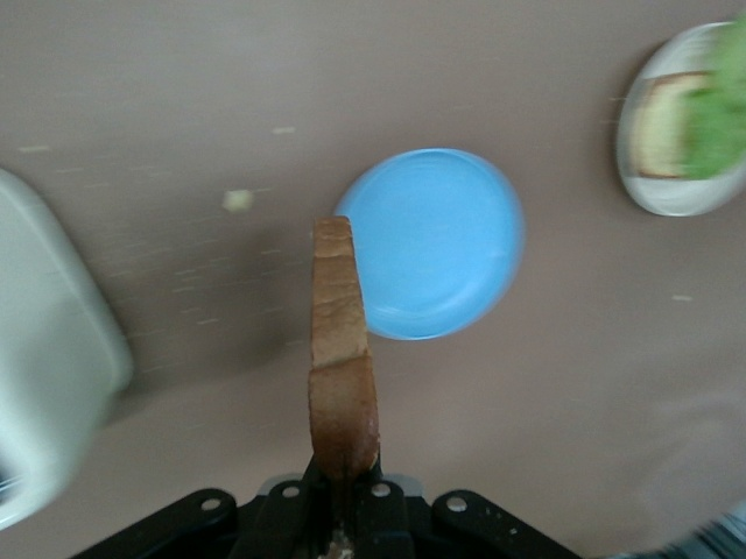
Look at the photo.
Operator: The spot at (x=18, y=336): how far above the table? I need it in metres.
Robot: 0.125 m
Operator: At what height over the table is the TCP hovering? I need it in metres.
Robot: 0.301 m
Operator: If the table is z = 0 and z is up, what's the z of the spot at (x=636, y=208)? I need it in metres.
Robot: 0.000 m
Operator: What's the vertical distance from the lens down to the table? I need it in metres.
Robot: 0.430 m
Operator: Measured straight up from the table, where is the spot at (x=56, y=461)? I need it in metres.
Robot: 0.151 m
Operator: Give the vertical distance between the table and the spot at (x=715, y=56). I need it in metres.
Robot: 0.027 m
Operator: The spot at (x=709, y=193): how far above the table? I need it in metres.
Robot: 0.020 m
